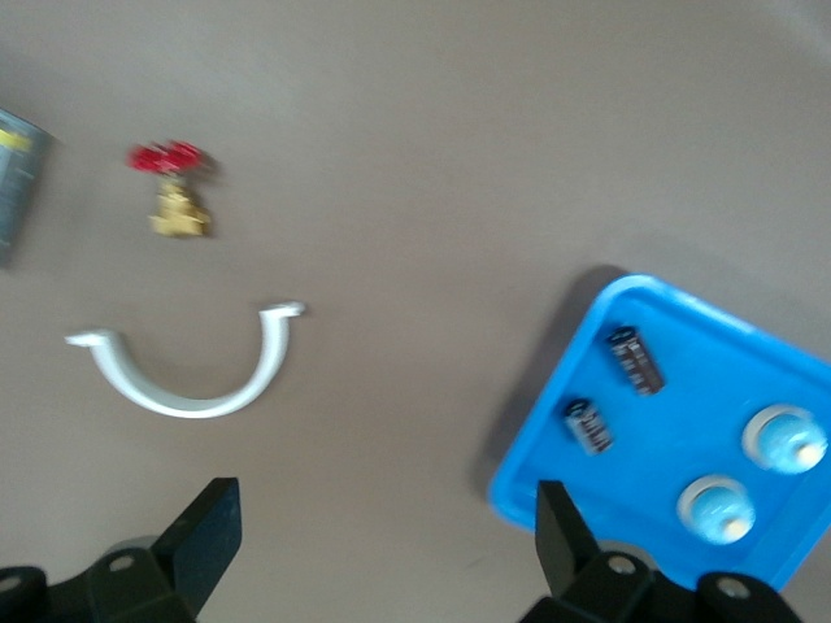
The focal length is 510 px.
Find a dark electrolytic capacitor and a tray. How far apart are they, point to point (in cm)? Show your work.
Dark electrolytic capacitor: at (630, 351), depth ≈ 44.4 cm
Tray: at (725, 370), depth ≈ 48.1 cm
Difference across the image ≈ 11.0 cm
Depth difference = 48.1 - 44.4 = 3.7 cm
Straight-line distance = sqrt(difference across the image^2 + depth difference^2) = sqrt(11.0^2 + 3.7^2) = 11.6 cm
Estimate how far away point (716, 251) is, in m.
0.453
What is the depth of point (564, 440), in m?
0.496
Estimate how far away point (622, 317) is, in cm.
46.4
